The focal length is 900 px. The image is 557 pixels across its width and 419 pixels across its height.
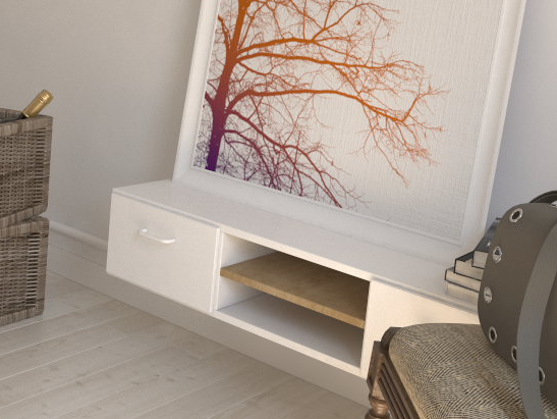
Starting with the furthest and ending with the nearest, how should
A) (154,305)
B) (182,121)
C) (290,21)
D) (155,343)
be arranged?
(154,305)
(155,343)
(182,121)
(290,21)

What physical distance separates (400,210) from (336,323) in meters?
0.30

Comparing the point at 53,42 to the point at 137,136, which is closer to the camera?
the point at 137,136

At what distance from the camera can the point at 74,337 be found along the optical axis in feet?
7.98

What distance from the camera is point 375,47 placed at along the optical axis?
191 centimetres

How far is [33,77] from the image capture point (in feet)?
9.34

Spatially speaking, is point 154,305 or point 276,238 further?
point 154,305

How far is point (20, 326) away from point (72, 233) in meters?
0.40

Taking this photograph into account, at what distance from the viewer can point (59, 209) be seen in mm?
2848

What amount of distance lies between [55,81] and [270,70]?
3.15 feet

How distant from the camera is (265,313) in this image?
2.02 m

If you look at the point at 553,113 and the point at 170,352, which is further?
the point at 170,352

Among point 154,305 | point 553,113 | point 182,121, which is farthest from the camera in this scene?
point 154,305

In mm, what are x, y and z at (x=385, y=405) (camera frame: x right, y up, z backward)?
(172, -309, -1468)

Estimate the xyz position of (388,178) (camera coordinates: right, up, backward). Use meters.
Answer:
(0.23, 0.06, -1.90)

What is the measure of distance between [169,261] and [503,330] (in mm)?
979

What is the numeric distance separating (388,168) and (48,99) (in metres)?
1.02

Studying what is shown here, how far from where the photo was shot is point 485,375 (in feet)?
4.05

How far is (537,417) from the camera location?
1.09 meters

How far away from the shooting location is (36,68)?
283 cm

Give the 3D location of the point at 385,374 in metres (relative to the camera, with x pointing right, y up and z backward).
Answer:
(0.17, -0.25, -1.41)

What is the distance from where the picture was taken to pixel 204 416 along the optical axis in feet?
6.84

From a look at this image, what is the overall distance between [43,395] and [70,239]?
0.77 m
